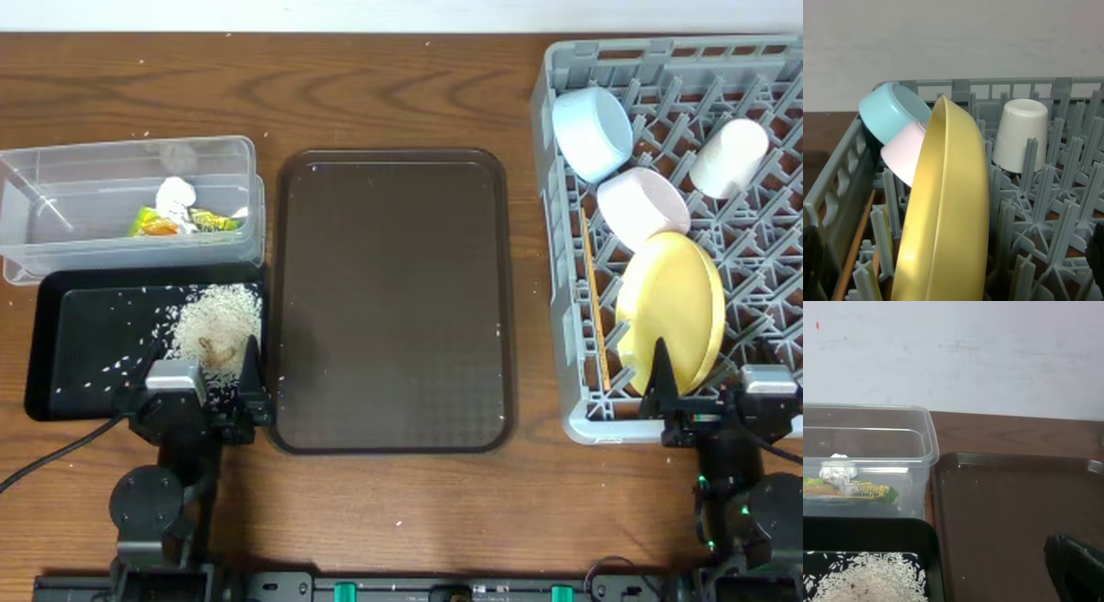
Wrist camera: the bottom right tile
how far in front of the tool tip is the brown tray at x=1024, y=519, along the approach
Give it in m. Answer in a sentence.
The approach-axis offset between the TCP and the brown tray at x=1024, y=519 is 0.195 m.
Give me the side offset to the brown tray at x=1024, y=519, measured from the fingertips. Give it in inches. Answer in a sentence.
The horizontal offset in the image from the tool tip to the brown tray at x=1024, y=519 is 5.3 in to the right.
